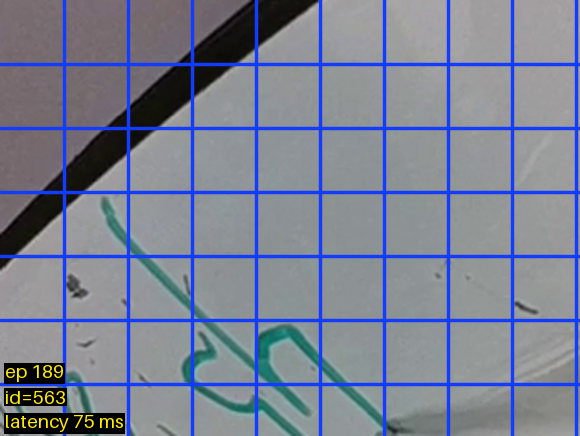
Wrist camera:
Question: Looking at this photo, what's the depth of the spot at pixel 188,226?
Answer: about 0.130 metres

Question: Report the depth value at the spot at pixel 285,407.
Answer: about 0.150 metres

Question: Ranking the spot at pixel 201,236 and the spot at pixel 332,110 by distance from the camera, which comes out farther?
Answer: the spot at pixel 201,236

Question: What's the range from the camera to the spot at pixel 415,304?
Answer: about 0.120 metres

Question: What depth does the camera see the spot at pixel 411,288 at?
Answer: about 0.118 metres

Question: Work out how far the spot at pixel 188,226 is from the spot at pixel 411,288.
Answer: about 0.042 metres

